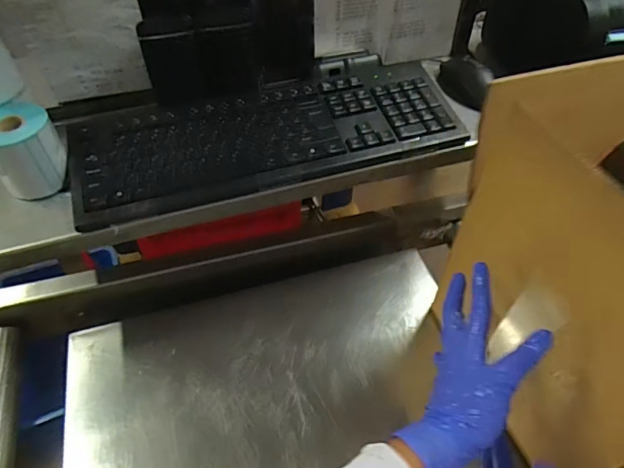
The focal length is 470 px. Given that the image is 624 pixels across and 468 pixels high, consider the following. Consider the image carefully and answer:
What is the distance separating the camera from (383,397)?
57.3 cm

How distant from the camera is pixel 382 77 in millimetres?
604

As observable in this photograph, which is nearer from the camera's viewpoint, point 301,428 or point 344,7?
point 301,428

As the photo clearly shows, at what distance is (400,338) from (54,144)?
47.4 cm

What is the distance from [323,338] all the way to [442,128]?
0.309 m

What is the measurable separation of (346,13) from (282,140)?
217 millimetres

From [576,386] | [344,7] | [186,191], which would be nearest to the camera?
[576,386]

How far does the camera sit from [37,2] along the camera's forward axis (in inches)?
19.50

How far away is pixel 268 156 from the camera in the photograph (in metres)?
0.517

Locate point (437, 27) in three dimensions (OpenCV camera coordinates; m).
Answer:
(0.180, -0.295, 0.663)

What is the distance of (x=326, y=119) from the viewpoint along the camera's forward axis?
21.76 inches

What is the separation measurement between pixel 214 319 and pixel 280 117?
29.4 centimetres

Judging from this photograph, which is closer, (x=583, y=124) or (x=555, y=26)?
(x=583, y=124)

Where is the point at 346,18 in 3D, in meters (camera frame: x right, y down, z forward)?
(0.046, -0.286, 0.617)

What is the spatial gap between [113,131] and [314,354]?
365 mm

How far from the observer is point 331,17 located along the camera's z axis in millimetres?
610

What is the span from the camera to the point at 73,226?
474 millimetres

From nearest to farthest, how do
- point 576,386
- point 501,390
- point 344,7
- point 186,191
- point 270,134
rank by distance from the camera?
1. point 501,390
2. point 576,386
3. point 186,191
4. point 270,134
5. point 344,7

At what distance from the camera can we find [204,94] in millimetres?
574

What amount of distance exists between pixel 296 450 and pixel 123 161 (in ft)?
1.244

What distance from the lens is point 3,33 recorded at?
483mm

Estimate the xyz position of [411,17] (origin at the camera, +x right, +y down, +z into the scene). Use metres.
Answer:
(0.138, -0.299, 0.640)

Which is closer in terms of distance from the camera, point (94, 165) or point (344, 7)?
point (94, 165)
